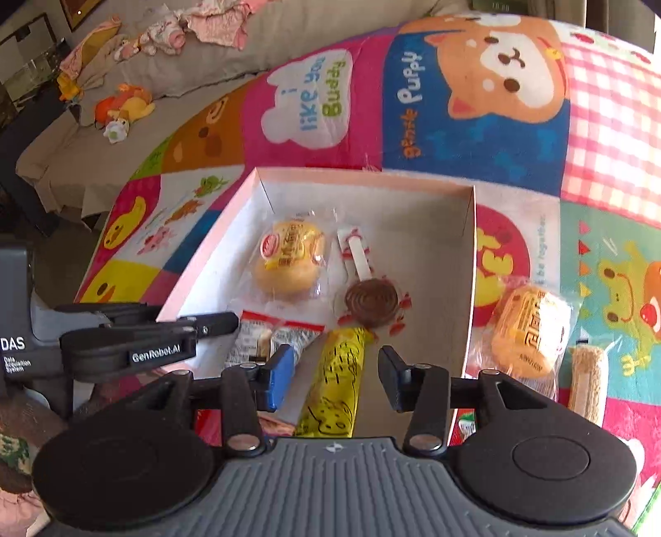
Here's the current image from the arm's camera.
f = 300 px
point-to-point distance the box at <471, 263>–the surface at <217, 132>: 395 mm.
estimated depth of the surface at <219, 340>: 225 mm.
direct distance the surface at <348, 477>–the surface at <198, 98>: 1242 mm.
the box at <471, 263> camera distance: 179 mm.
